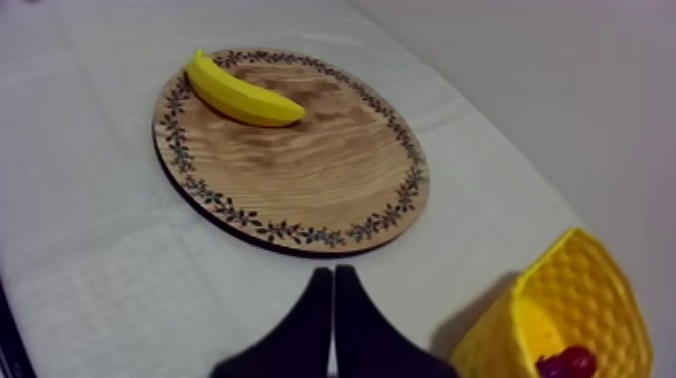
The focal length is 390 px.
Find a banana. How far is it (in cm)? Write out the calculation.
Location: (251, 104)
Edge pixels: (231, 116), (249, 83)
Size in pixels = √((249 - 231)² + (116 - 83)²) = 38 px
True size ≈ 3.7 cm
Depth = focal length × true size / size in pixels = 390 × 3.7 / 38 = 38.0 cm
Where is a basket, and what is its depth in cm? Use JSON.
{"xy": [566, 306], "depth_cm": 36.9}
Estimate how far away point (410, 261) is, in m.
0.357
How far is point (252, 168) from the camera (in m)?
0.348
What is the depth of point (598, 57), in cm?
48.8
